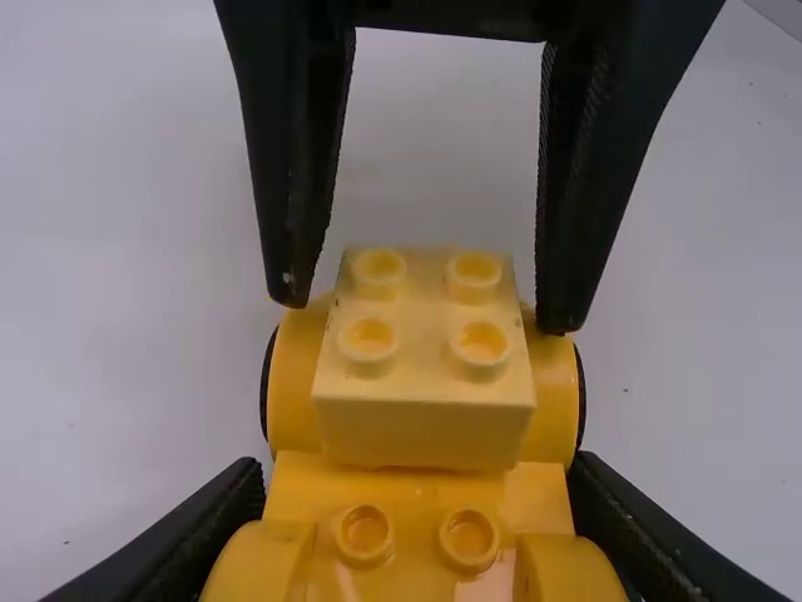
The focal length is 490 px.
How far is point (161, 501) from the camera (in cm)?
10.0
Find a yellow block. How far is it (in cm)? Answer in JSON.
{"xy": [421, 383], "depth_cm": 7.5}
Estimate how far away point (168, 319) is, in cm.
13.0
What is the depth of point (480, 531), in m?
0.080
